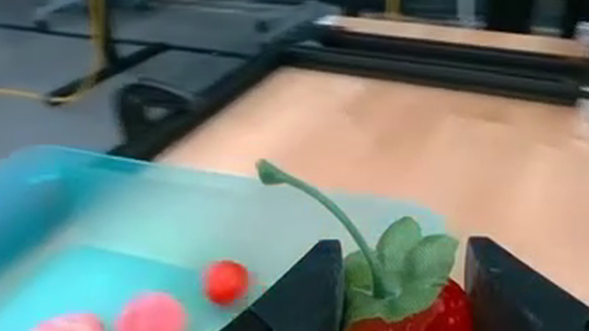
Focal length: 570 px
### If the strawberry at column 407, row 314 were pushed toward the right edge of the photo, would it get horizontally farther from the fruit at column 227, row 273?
yes

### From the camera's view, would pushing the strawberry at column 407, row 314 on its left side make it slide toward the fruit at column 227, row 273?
no

